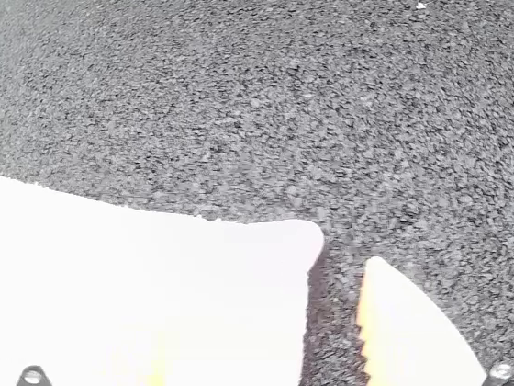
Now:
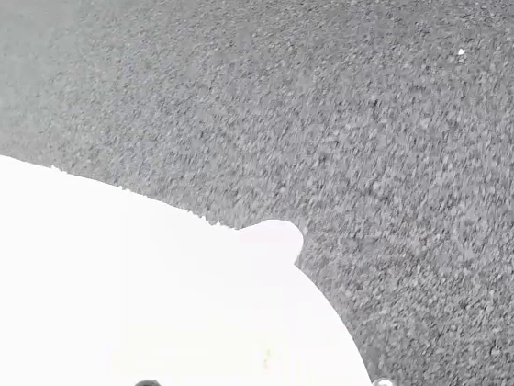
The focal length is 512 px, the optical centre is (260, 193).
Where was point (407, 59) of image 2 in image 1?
[346, 12]
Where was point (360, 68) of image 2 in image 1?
[278, 24]
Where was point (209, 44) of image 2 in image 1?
[93, 2]
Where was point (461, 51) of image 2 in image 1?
[421, 5]
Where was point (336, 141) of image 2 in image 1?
[237, 125]
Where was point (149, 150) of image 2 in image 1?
[9, 135]
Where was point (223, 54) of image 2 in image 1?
[106, 13]
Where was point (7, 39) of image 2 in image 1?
out of view
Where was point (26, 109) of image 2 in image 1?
out of view
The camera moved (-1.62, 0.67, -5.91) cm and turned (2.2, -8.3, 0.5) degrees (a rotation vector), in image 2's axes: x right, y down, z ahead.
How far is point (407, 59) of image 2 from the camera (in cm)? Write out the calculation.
In image 1: (346, 12)
Lens distortion: too large to triangulate
Depth by eye ~ 20.4 cm
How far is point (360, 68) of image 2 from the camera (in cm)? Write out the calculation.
In image 1: (278, 24)
Lens distortion: too large to triangulate
Depth by eye ~ 21.2 cm
